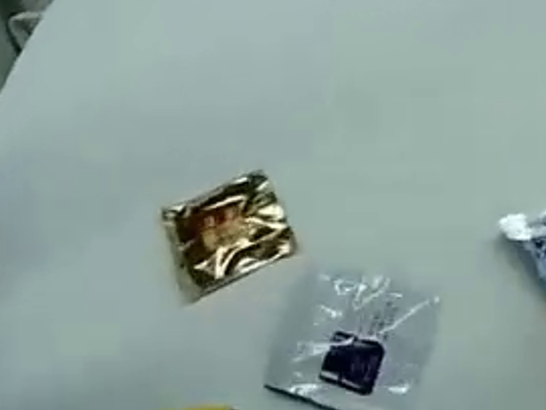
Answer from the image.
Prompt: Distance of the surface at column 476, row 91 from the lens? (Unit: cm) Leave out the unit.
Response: 26.7

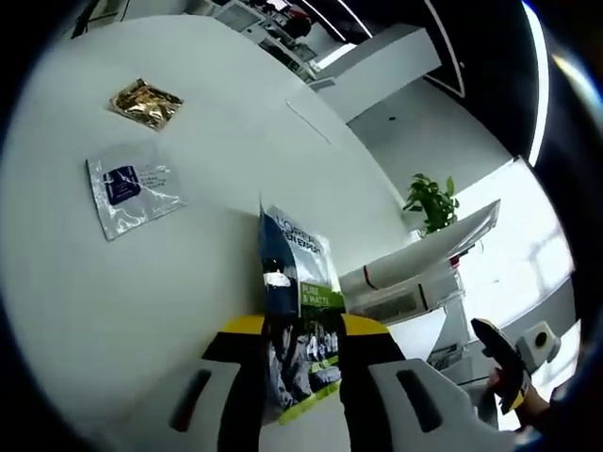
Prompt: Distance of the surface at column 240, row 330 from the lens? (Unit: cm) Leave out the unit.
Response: 8.8

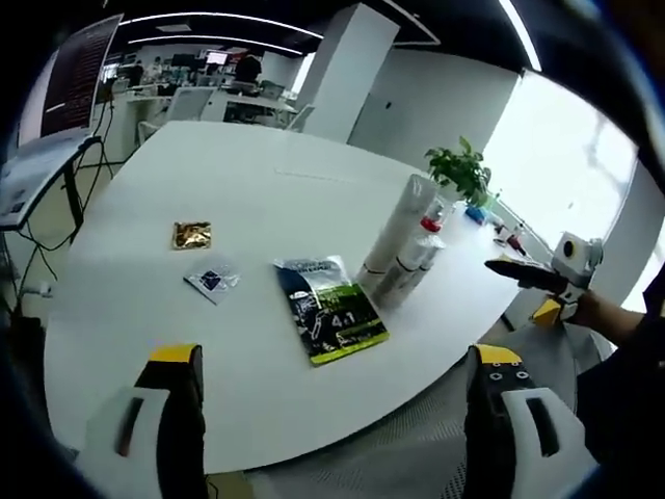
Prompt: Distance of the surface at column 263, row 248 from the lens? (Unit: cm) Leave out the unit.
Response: 32.6

